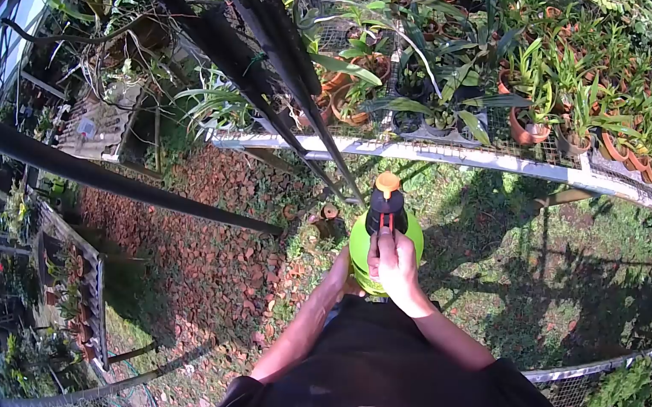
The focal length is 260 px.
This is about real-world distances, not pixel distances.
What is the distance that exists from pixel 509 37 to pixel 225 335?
1.958 m

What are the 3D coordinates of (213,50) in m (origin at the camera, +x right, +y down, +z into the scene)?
(-0.167, -0.218, 0.307)

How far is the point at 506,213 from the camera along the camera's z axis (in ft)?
3.960

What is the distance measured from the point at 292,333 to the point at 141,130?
2.145m

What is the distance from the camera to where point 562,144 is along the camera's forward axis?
56.2 cm

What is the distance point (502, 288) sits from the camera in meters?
1.147

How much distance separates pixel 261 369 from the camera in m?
0.391

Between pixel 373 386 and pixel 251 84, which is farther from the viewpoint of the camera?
pixel 251 84

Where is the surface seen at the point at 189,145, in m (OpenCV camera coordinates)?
(-1.028, -0.431, 1.749)

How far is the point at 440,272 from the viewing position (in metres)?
1.268

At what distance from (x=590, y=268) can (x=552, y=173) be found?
104.5 centimetres

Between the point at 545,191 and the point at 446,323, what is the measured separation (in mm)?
1430

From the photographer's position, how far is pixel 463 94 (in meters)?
0.705

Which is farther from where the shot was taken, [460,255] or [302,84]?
[460,255]

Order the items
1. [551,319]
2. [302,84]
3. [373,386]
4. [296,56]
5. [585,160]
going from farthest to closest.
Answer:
[551,319] → [585,160] → [302,84] → [296,56] → [373,386]

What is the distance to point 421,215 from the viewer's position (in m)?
1.351

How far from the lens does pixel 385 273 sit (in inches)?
13.25

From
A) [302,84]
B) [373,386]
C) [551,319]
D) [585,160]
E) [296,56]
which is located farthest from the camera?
[551,319]

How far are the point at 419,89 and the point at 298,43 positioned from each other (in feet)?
1.815

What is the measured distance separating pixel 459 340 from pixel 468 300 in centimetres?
107.6

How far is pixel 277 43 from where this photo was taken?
28.6cm

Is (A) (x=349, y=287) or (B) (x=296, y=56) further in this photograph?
(A) (x=349, y=287)

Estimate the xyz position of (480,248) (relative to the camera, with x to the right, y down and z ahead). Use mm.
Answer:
(841, 247, 1243)
